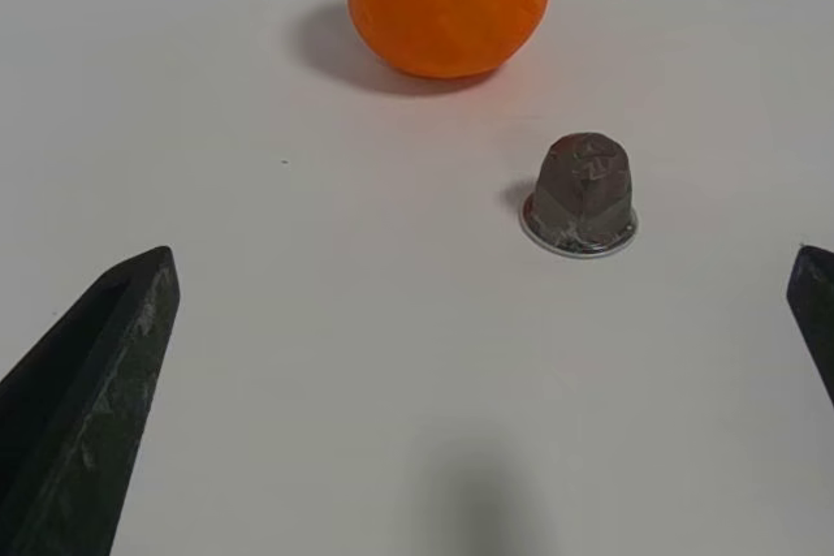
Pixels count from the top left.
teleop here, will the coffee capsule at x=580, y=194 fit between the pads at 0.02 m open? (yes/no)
no
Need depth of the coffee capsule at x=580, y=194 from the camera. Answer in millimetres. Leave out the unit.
275
